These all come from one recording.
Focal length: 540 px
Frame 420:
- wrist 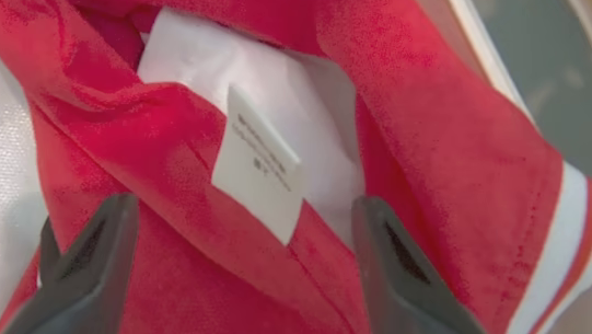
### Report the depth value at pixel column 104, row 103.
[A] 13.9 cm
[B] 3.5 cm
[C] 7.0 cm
[A] 13.9 cm

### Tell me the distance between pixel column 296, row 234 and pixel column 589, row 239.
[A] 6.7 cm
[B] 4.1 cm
[A] 6.7 cm

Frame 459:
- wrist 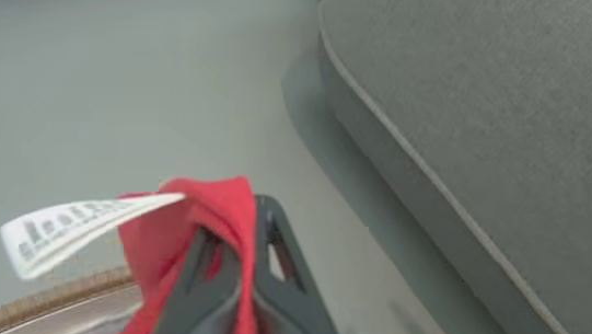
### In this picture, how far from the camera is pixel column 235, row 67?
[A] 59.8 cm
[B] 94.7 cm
[A] 59.8 cm

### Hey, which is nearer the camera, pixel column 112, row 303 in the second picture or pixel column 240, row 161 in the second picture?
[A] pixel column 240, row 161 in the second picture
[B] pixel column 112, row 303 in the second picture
[B] pixel column 112, row 303 in the second picture

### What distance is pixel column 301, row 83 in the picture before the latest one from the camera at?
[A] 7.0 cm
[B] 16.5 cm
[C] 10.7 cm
[B] 16.5 cm

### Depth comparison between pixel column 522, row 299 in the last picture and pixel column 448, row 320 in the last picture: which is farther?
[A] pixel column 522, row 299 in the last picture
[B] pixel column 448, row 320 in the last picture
[B] pixel column 448, row 320 in the last picture

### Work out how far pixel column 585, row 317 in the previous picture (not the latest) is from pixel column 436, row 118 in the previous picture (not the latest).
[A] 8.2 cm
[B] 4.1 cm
[A] 8.2 cm

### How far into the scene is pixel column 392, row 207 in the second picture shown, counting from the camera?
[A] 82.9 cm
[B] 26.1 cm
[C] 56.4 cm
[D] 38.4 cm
[C] 56.4 cm

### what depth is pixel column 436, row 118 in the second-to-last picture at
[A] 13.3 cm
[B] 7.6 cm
[A] 13.3 cm

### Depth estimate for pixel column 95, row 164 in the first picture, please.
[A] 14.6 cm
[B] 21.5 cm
[A] 14.6 cm

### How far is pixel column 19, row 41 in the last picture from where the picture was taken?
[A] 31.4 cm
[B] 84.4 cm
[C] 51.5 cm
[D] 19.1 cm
[C] 51.5 cm

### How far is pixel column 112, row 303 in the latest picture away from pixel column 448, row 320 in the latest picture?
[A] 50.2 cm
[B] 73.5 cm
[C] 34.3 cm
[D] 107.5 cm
[C] 34.3 cm

